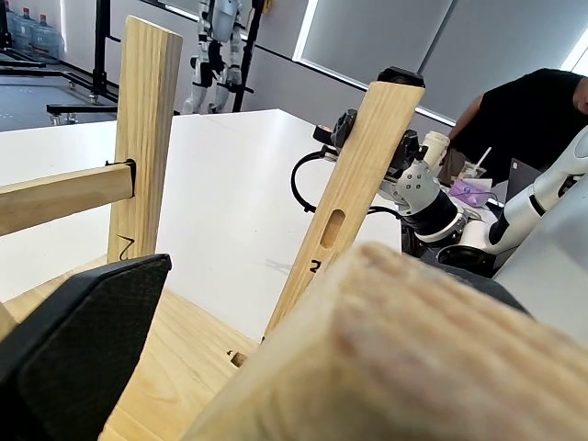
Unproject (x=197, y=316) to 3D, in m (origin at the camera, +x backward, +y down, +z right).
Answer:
(-0.268, 0.073, -0.093)

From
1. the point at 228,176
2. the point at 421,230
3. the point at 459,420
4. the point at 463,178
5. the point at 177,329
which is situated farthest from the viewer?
the point at 463,178

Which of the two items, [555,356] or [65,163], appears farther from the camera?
[65,163]

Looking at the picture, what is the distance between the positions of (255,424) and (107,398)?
0.036 meters

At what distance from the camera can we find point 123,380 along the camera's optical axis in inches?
2.88

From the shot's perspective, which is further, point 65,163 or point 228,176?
point 228,176

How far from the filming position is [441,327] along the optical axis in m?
0.060

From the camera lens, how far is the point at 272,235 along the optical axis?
0.465 m

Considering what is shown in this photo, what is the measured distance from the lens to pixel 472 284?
0.061 m

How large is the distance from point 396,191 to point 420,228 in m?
0.076

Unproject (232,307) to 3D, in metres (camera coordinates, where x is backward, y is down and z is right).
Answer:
(-0.316, 0.076, -0.069)

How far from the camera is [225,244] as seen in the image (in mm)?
403

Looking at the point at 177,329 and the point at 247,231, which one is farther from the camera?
the point at 247,231

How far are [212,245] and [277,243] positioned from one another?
10.6cm

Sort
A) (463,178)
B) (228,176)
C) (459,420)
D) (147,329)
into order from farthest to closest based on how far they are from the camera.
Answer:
(463,178)
(228,176)
(147,329)
(459,420)

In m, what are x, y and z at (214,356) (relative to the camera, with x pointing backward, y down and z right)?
(-0.242, 0.101, -0.069)

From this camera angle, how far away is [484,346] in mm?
62

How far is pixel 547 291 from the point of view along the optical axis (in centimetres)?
21.1

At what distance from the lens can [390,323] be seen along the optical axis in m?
0.061

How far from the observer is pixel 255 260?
39.8 centimetres

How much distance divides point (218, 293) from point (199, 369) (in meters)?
0.105

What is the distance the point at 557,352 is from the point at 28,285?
0.365 meters

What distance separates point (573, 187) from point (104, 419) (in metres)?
0.382
